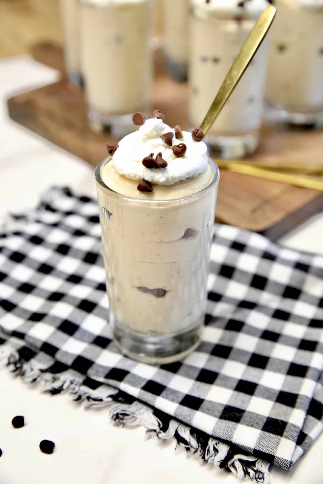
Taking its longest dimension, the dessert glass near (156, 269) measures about 89 millimetres.
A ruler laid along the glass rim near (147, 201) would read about 58 millimetres.
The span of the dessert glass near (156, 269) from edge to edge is 51 millimetres.
